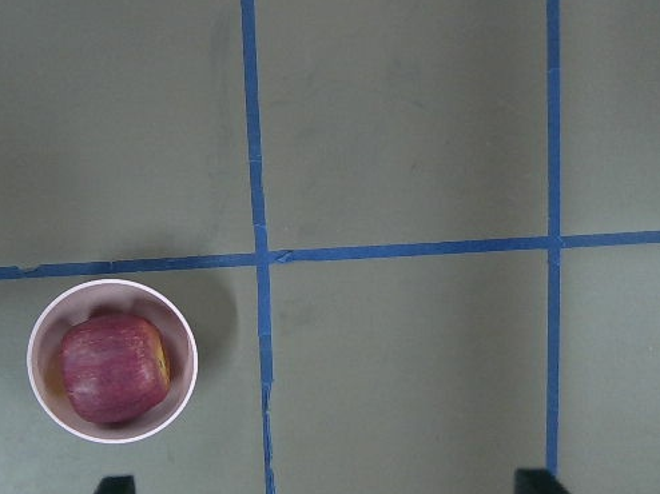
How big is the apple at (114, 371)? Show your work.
True size ≈ 7.8 cm
Endpoints: (101, 315), (127, 420)
Apparent size = √((127 - 101)² + (420 - 315)²) = 108 px
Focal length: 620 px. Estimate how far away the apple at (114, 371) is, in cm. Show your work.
Distance from the camera = focal length × true size / apparent size = 620 × 7.8 / 108 = 44.8 cm
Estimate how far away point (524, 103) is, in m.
0.488
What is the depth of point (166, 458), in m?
0.508
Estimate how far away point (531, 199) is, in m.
0.497
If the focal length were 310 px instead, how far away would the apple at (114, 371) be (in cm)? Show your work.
Distance from the camera = focal length × true size / apparent size = 310 × 7.8 / 108 = 22.4 cm
